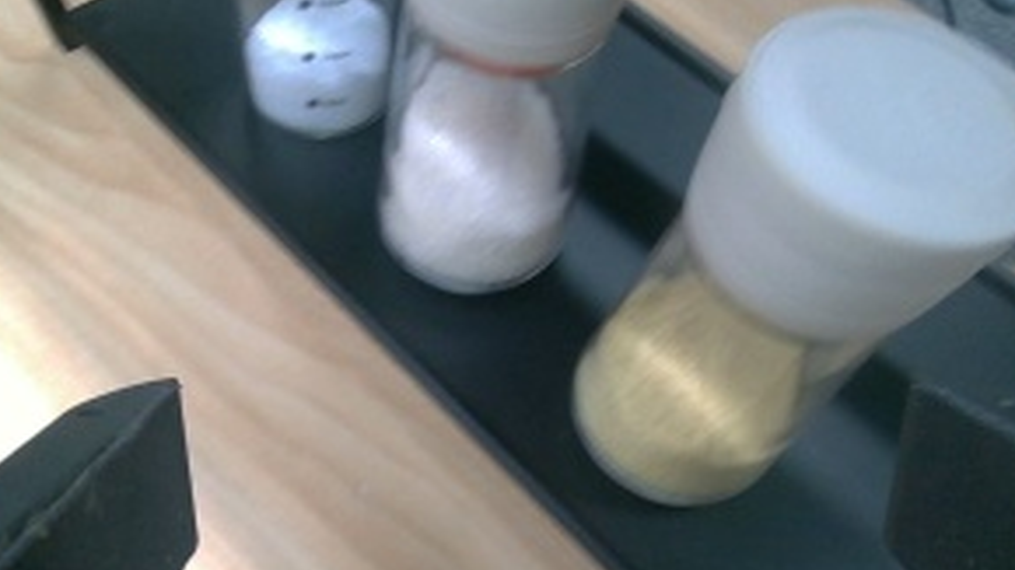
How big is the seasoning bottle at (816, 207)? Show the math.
Real size: about 14.7 cm
Opposite edges: (579, 426), (983, 53)
Apparent size = sqrt((983 - 579)^2 + (426 - 53)^2) = 550 px
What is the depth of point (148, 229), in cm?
29.5
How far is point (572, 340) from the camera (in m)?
0.278
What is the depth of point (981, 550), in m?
0.081
